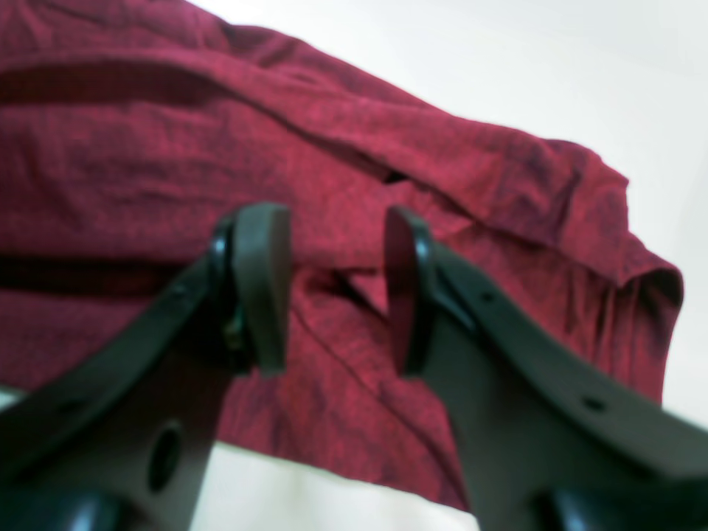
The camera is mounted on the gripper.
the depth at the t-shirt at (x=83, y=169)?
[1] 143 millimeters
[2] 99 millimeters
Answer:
1
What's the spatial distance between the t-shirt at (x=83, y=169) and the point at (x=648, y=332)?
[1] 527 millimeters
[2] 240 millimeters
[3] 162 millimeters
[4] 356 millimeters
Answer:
2
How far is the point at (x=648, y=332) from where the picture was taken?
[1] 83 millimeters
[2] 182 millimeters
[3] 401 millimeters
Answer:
2
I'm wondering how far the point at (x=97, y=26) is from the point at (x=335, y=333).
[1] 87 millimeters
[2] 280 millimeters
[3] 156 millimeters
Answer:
3
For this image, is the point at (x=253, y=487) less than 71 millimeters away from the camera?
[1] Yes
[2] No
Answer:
2
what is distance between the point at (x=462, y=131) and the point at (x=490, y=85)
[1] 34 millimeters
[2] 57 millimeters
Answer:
2
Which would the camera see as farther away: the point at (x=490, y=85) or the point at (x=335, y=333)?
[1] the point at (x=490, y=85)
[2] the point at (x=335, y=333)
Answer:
1
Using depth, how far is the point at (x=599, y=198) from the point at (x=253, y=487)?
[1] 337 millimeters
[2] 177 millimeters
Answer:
2
